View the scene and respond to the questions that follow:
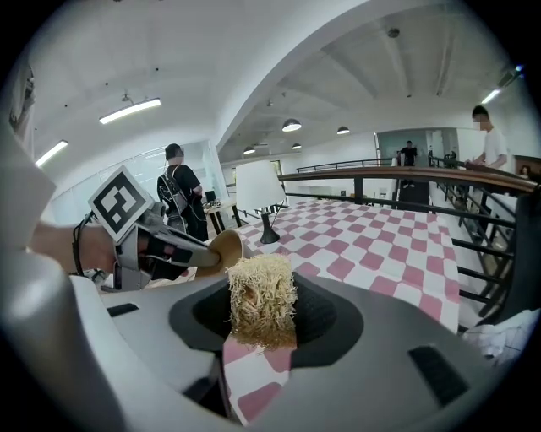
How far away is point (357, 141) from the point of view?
4813 mm

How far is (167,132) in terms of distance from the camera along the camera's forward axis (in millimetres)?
2450

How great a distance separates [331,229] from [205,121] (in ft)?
13.016

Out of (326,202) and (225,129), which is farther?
(225,129)

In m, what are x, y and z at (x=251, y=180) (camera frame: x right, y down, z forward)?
(-0.062, -0.115, 0.462)

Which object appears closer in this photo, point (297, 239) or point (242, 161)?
point (297, 239)

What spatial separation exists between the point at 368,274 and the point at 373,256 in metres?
0.087

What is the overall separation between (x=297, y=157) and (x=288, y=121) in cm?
497.9

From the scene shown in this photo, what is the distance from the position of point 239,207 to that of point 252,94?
69.29 inches

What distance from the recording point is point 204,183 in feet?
11.772

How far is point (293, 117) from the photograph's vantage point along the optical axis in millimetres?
4853

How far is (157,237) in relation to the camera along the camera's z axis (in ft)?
0.424

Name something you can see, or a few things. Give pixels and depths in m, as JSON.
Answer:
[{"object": "scrubber", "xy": [261, 295], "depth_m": 0.081}]

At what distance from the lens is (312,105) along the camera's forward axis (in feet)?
13.172

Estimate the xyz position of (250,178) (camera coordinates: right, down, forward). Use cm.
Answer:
(-6.6, -12.5, 46.3)

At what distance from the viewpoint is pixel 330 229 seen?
57.8 centimetres

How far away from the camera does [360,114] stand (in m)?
4.029

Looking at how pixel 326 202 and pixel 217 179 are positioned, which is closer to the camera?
pixel 326 202
